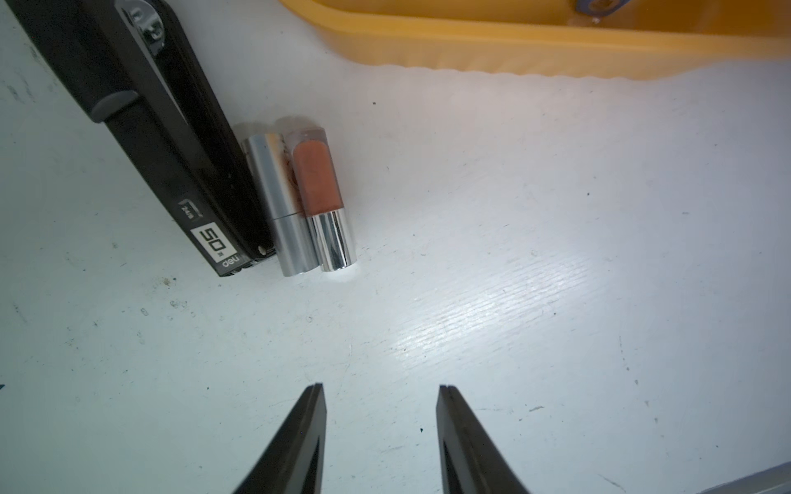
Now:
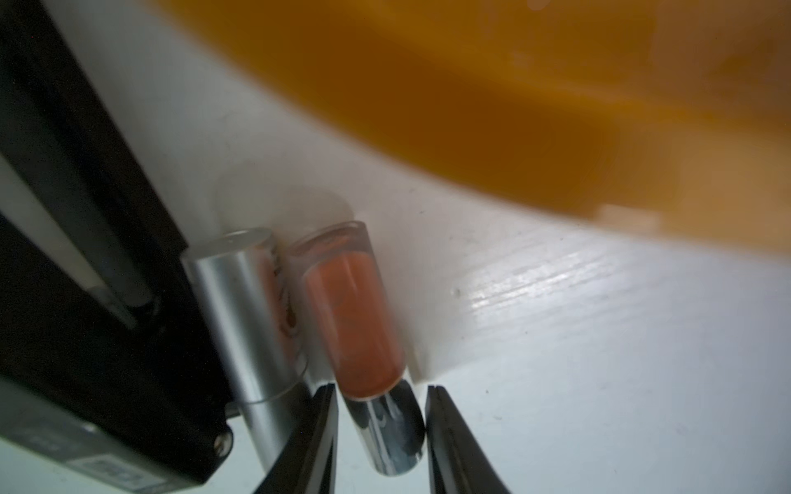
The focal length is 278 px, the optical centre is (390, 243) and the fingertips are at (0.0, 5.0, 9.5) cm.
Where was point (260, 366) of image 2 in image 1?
[278, 197]
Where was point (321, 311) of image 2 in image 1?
[300, 165]
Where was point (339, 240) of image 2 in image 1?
[314, 132]
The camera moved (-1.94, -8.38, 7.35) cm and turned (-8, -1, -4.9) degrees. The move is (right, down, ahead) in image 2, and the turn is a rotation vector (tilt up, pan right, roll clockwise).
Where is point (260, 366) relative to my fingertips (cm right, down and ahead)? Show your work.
Same point in image 1: (278, 197)
Lens distortion: small
With the camera's turn undone = (278, 197) rotated by (8, 1, 4.9) degrees = (286, 147)
Disparity in y = 147 - 366 = -219 px
Pixels from centre = 147 - 243 = -96 px
Depth = (focal length * move down - pixels from centre * move ahead) / disparity = (278 * (-8.38) - (-96) * 7.35) / (-219) = (-2329.64 - (-705.6)) / (-219) = -1624.04 / (-219) = 7.4 cm
Right of the camera ≈ -3.5 cm
Down from the camera ≈ 3.1 cm
Offset = (right, down, depth) - fingertips = (-3.5, 3.1, 7.4) - (0.0, 5.0, 9.5) = (-3.5, -1.9, -2.1) cm
Between the fingers? no
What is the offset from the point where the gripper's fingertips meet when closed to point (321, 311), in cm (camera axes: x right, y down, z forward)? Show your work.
Same point in image 1: (300, 165)
Lens distortion: small
With the camera's turn undone = (300, 165) rotated by (8, 1, 4.9) degrees = (310, 114)
Disparity in y = 114 - 311 = -197 px
Pixels from centre = 114 - 243 = -129 px
Depth = (focal length * move down - pixels from centre * move ahead) / disparity = (278 * (-8.38) - (-129) * 7.35) / (-197) = (-2329.64 - (-948.15)) / (-197) = -1381.49 / (-197) = 7.0 cm
Right of the camera = (x - centre x) * depth / focal length = (321 - 390) * 7.0 / 278 = -1.7 cm
Down from the camera = (y - centre y) * depth / focal length = (311 - 243) * 7.0 / 278 = 1.7 cm
Offset = (right, down, depth) - fingertips = (-1.7, 1.7, 7.0) - (0.0, 5.0, 9.5) = (-1.7, -3.3, -2.5) cm
Between the fingers? no
